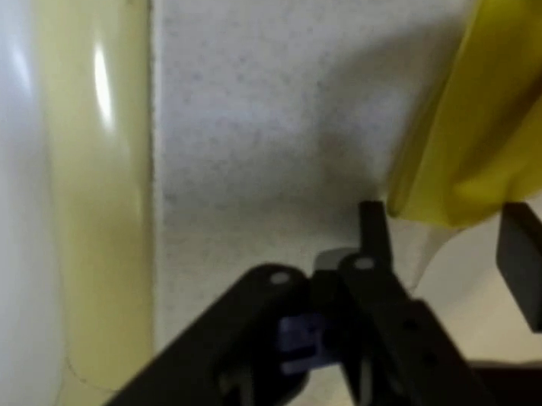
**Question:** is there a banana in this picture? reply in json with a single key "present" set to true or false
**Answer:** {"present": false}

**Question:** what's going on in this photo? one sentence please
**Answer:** a black robot gripper is reaching over a pale speckled surface near something yellow that looks soft, with a shiny pale yellow edge along the left side.

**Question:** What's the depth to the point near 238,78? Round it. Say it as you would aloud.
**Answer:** thirteen centimetres

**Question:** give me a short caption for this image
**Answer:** black gripper near a yellow item

